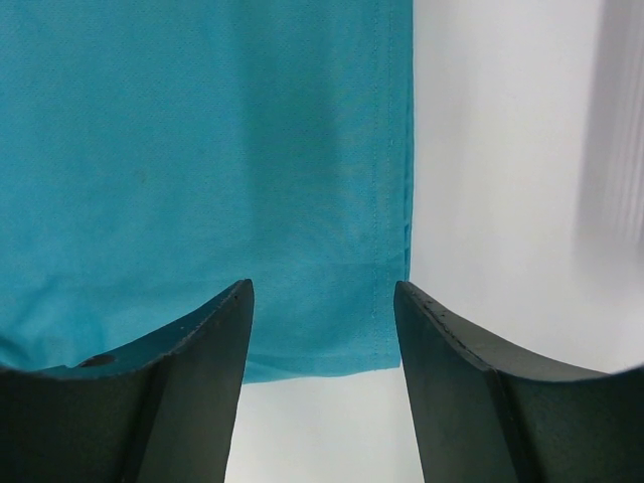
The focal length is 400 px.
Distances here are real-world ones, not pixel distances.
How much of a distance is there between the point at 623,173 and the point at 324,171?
0.175 m

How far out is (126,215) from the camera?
0.228 meters

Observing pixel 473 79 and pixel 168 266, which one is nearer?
pixel 473 79

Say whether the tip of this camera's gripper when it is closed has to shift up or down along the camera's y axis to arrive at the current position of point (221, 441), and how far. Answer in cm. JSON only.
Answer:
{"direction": "down", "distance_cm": 3.7}

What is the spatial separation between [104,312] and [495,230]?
248 millimetres

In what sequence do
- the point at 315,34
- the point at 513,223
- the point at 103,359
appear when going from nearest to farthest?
the point at 103,359 → the point at 315,34 → the point at 513,223

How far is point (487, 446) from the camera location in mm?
67

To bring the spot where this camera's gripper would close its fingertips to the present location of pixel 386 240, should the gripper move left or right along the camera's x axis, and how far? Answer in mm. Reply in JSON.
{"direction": "right", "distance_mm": 37}

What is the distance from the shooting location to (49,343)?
252mm

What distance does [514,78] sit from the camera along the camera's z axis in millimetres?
209

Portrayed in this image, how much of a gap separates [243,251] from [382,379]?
0.427 ft

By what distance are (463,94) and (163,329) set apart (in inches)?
7.53

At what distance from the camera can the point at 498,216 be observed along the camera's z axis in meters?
0.234

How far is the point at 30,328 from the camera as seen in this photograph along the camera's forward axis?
0.248 m

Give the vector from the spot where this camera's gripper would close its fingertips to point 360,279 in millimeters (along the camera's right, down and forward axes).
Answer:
(22, 4, 91)

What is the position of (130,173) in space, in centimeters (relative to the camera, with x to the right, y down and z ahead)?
(-11.1, -4.0, 22.0)

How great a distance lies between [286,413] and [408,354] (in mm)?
181

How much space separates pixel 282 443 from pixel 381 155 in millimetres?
215

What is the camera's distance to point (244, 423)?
0.915 feet

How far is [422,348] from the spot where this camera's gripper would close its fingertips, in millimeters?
52

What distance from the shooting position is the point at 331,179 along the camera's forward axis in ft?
0.726

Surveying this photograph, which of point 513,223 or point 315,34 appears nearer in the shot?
point 315,34

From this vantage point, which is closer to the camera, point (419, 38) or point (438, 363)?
point (438, 363)

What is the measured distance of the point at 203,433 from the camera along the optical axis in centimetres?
9.1

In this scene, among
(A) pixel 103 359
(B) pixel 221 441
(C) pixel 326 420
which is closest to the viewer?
(A) pixel 103 359

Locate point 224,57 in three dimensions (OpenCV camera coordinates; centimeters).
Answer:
(-5.2, -9.6, 20.1)

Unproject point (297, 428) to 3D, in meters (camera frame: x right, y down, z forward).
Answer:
(-0.021, 0.132, 0.281)
